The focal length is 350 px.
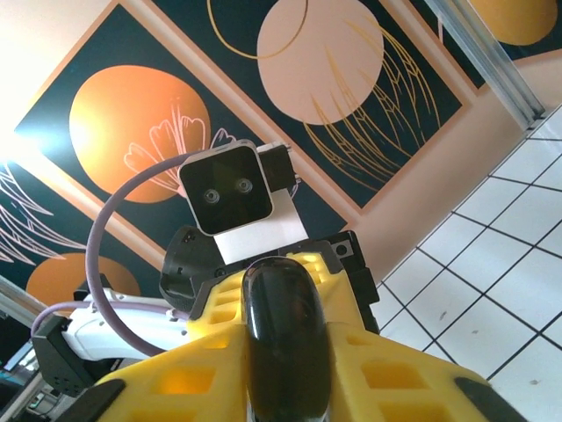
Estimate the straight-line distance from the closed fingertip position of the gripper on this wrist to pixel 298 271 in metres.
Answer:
0.019

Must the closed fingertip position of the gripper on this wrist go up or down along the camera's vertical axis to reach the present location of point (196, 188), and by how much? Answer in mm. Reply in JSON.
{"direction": "up", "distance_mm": 48}

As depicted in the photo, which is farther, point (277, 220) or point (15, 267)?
point (15, 267)

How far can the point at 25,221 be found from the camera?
0.680 m

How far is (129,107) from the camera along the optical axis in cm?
65.7

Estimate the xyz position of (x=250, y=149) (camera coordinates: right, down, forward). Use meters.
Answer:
(-0.015, -0.033, 0.174)

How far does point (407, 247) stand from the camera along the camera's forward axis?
0.735 m

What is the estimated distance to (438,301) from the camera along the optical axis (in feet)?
1.867

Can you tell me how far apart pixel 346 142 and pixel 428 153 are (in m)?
0.187

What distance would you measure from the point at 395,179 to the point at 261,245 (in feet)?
2.042

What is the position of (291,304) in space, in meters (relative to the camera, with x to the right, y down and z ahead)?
(0.003, 0.022, 0.083)

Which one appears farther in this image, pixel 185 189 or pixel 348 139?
pixel 348 139

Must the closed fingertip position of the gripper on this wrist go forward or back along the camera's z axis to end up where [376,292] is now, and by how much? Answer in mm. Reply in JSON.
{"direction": "forward", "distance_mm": 93}

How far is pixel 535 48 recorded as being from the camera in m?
0.630

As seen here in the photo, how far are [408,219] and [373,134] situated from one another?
0.676 feet

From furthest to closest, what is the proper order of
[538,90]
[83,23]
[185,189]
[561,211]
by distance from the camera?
1. [538,90]
2. [83,23]
3. [561,211]
4. [185,189]

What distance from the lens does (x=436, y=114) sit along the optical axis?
73.4cm

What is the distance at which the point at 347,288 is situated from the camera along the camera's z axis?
0.415 feet

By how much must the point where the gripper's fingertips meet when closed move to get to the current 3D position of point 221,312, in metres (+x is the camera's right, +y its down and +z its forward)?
(-0.025, 0.003, 0.041)

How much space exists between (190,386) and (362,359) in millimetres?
36

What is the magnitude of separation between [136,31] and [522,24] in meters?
0.693

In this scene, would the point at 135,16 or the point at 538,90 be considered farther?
the point at 538,90

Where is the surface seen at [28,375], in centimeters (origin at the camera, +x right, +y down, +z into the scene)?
(-37.6, 24.0, 51.2)

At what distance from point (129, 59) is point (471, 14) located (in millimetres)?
658

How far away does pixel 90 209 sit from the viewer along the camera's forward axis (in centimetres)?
69.4

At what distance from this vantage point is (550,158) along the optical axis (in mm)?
595

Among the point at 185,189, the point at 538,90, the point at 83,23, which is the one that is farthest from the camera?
the point at 538,90
